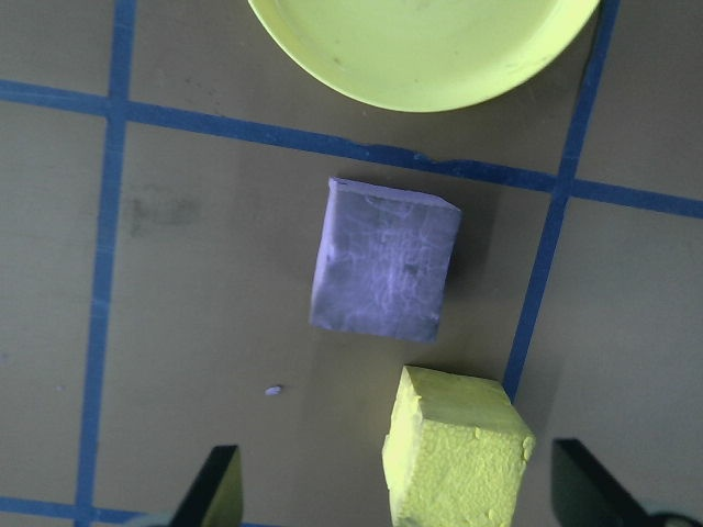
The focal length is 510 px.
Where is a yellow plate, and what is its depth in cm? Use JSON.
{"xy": [423, 45], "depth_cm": 25.4}
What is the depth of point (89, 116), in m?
0.256
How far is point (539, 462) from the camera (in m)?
0.319
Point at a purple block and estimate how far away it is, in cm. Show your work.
Position in the image: (385, 273)
Endpoints: (318, 251), (447, 272)
Span in the image = √((447 - 318)² + (272 - 251)²) = 131 px
Real span ≈ 5.7 cm
Distance = focal length · real span / span in the image = 510 · 5.7 / 131 = 22.2 cm
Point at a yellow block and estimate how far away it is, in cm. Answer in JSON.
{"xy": [456, 455], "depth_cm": 23.7}
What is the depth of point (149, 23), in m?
0.248
